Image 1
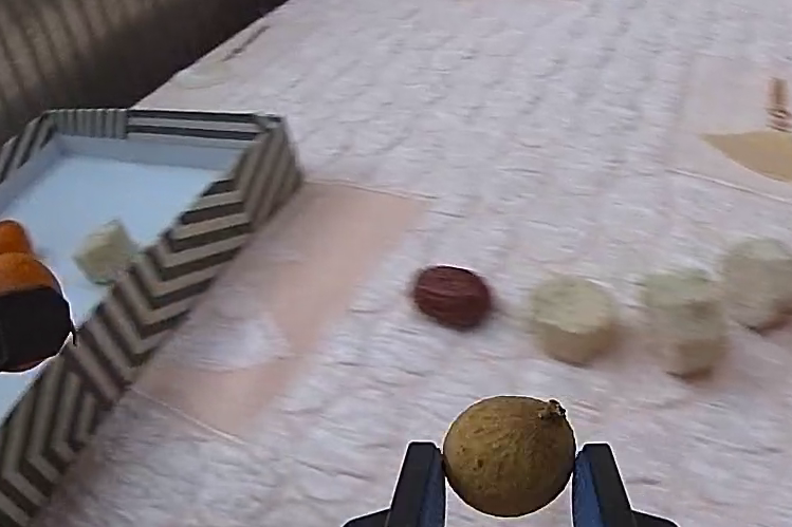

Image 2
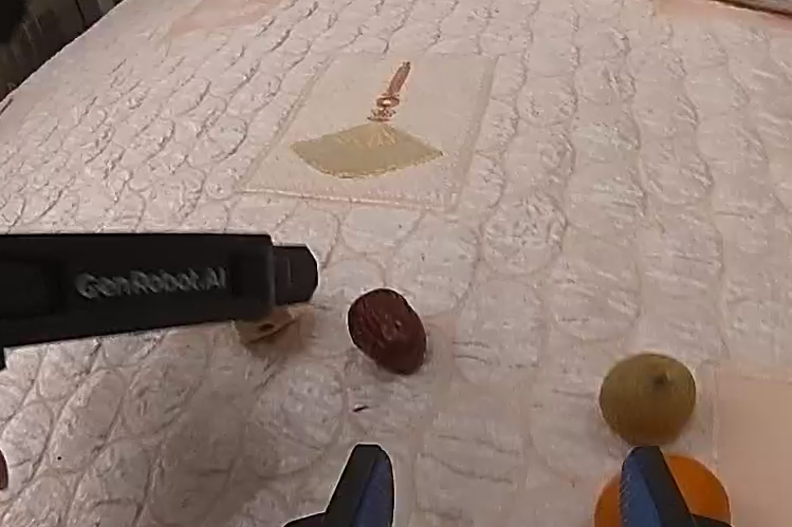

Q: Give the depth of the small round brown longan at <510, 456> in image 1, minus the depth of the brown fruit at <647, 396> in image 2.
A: -47 millimetres
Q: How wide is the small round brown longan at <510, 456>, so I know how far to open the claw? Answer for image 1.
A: 24 millimetres
